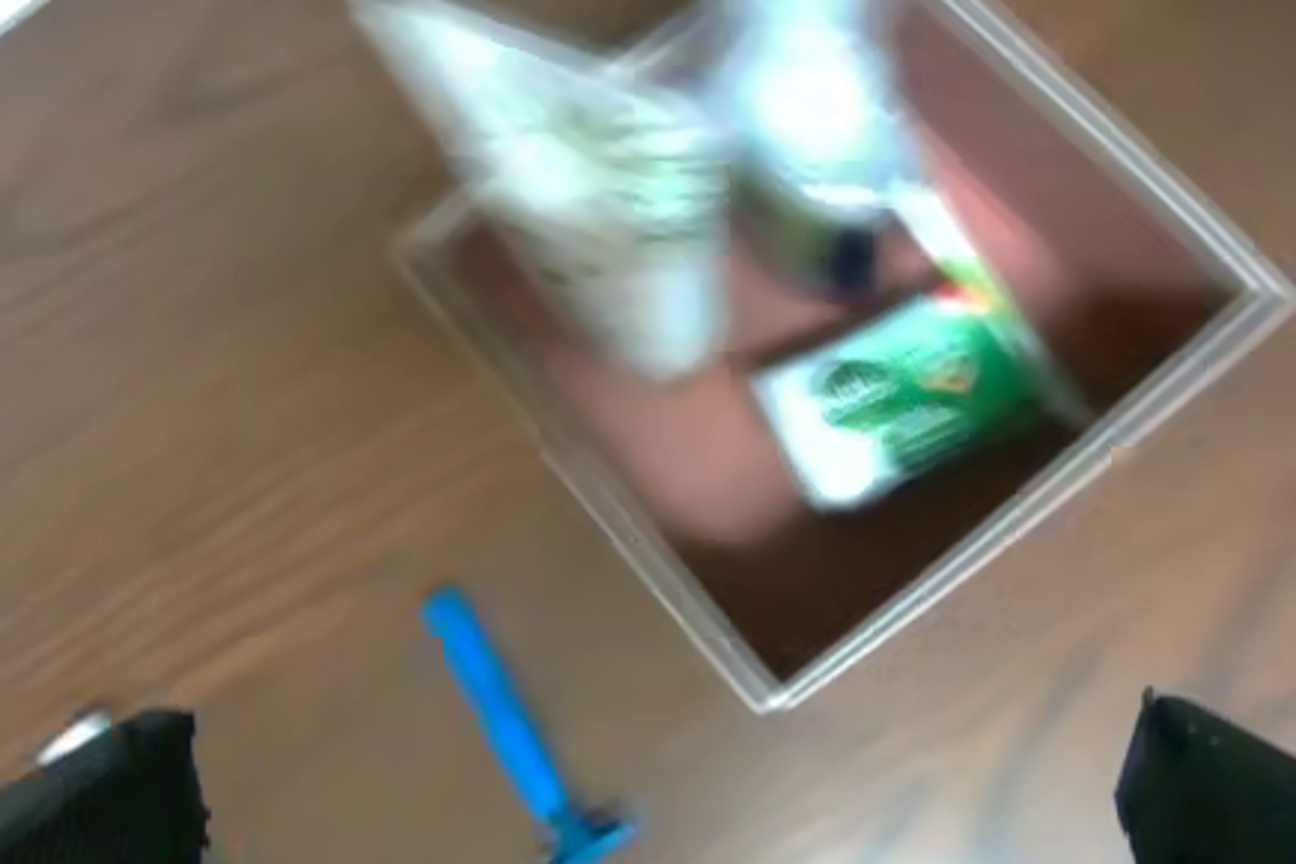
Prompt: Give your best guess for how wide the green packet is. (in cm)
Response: 6 cm

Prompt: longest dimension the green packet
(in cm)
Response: 10 cm

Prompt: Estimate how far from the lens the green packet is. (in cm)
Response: 34 cm

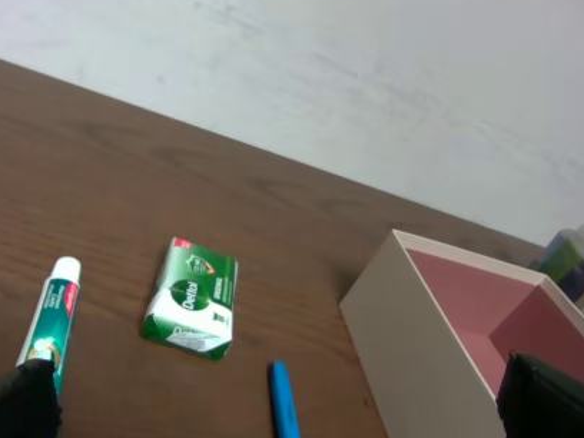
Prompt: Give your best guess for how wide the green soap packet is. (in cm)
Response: 5 cm

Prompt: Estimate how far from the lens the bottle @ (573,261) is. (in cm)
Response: 57 cm

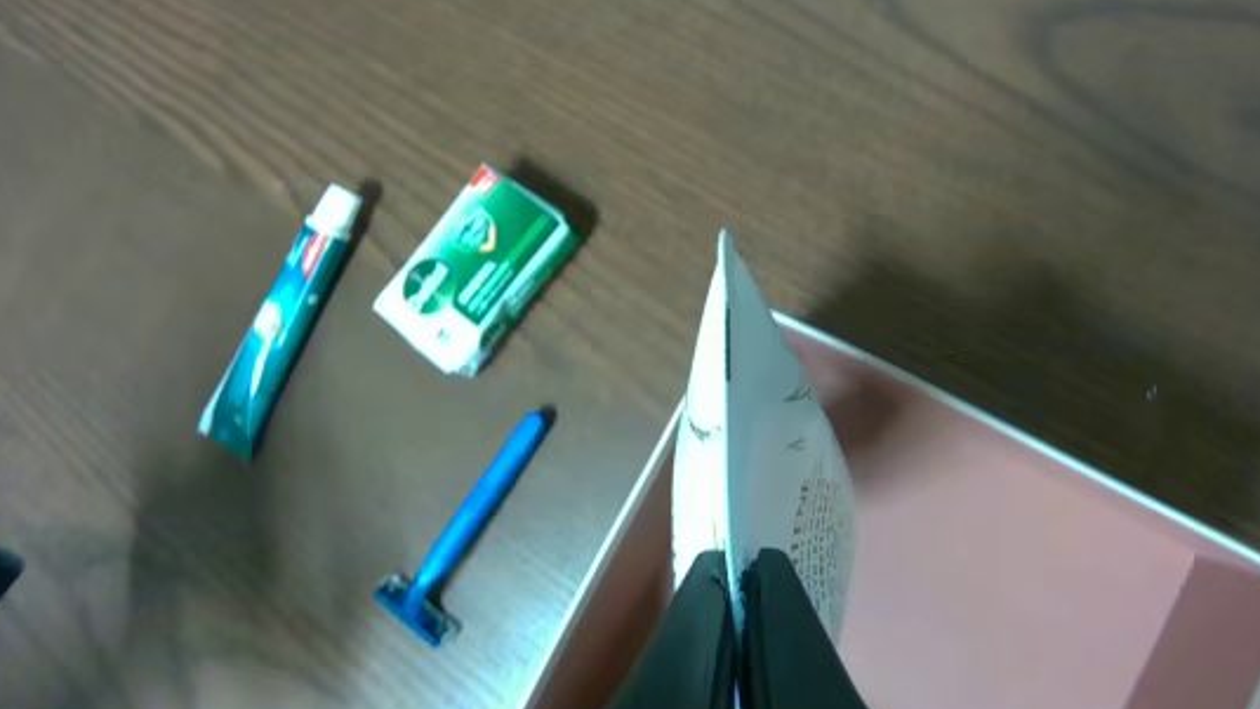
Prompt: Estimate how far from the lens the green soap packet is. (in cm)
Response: 35 cm

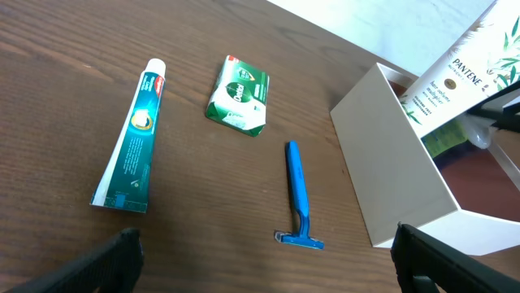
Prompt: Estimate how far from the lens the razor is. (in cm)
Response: 22 cm

